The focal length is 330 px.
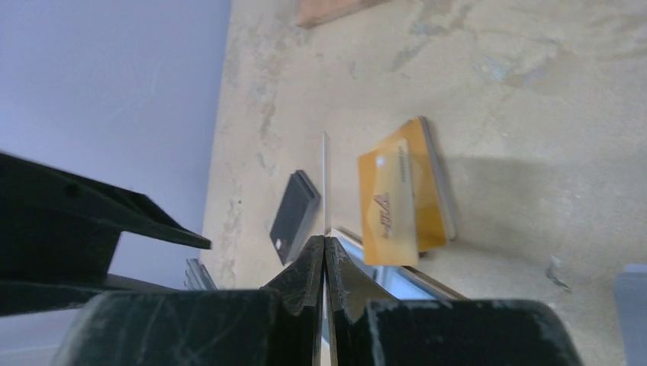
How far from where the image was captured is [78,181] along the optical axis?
19.6cm

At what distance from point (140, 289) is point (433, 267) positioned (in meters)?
0.182

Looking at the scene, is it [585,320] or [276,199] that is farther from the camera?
[276,199]

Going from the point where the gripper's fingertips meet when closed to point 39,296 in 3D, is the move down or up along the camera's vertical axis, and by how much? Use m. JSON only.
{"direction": "down", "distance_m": 0.032}

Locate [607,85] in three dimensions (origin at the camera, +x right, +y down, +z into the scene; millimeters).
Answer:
(121, -44, 142)

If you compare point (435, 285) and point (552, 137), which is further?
point (435, 285)

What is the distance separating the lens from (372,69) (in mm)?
276

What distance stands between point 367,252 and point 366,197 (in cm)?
4.2

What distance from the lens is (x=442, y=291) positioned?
204 millimetres

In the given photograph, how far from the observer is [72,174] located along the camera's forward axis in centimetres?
19.6

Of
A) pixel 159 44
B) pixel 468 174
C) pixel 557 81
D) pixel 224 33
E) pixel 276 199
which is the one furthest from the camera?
pixel 224 33

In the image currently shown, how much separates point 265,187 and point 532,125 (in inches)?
13.58

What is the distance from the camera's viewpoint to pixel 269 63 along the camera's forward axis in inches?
18.48

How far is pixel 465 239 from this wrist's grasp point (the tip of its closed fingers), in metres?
0.093

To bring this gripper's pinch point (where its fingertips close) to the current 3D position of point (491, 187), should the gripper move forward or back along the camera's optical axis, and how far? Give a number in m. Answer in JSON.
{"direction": "forward", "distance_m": 0.035}

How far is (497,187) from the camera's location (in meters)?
0.180

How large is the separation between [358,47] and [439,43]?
0.305ft

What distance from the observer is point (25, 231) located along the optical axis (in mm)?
181

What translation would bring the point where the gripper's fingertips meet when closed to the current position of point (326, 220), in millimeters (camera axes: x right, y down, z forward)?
(-2, 6, 171)

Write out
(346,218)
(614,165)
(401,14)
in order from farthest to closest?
(346,218)
(401,14)
(614,165)

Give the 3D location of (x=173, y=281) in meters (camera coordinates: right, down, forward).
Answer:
(-0.373, 0.225, 0.787)

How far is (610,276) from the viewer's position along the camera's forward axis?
5.37 inches

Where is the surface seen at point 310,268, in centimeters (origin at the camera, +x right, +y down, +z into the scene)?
(-0.6, 2.4, 9.9)

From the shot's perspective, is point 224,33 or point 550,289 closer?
point 550,289

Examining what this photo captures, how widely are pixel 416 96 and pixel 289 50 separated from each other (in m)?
0.240

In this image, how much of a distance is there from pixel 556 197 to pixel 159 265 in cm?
80.9

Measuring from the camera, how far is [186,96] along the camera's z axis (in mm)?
733
